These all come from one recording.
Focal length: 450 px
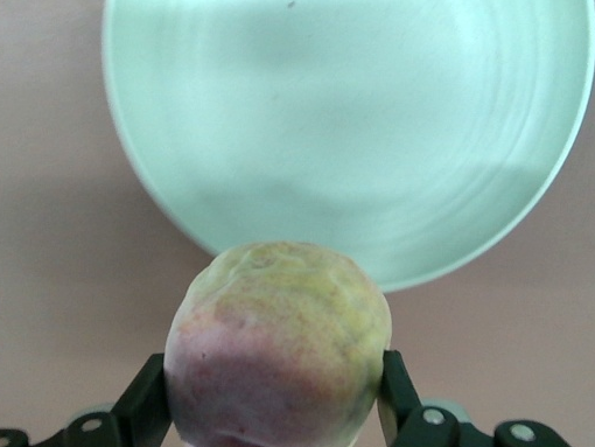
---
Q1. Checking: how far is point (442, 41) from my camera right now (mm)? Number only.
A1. 205

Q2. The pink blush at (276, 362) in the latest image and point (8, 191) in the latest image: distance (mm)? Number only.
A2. 258

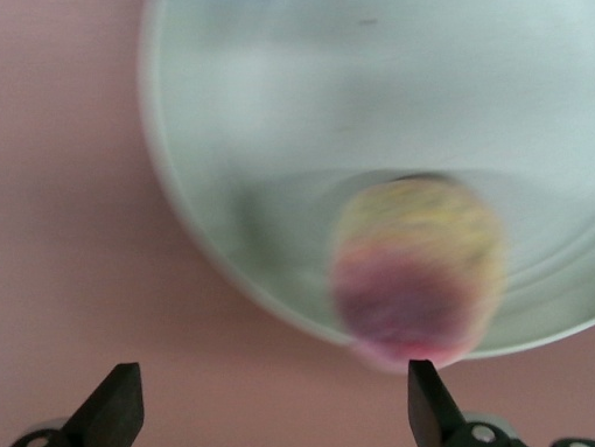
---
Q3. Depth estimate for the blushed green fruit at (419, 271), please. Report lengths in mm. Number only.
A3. 192

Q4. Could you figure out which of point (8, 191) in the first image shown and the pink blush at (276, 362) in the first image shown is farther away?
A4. point (8, 191) in the first image shown

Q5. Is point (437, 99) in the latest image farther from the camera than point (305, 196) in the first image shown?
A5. no

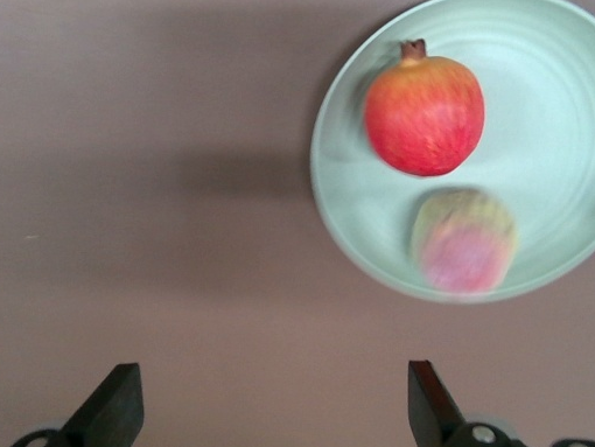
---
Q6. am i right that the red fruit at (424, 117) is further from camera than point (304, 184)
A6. no

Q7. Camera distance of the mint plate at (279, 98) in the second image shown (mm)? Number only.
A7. 196

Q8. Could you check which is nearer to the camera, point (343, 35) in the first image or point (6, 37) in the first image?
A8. point (343, 35) in the first image

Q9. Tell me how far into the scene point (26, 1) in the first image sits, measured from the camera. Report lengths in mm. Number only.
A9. 237

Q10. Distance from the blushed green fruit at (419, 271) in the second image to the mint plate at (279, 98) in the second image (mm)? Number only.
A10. 96

